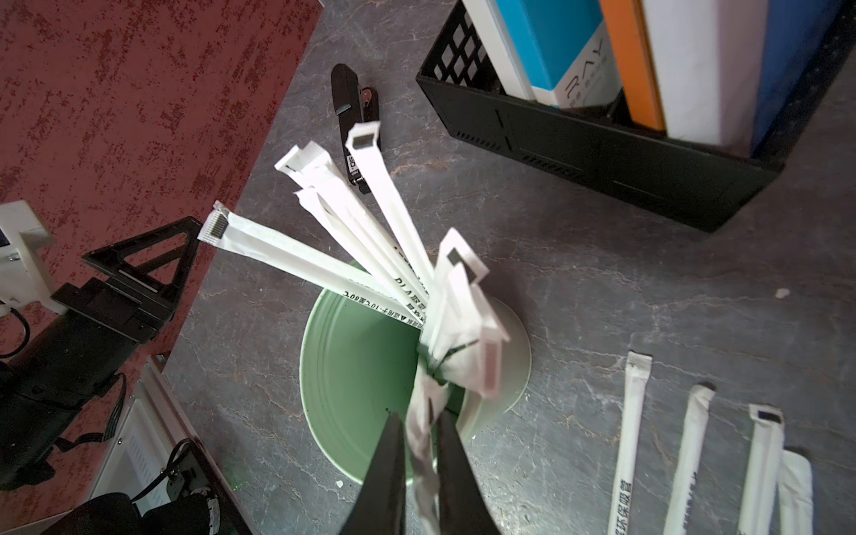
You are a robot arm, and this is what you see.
Distance from the claw tips to the mint-green cup is estimated at 4.7 in.
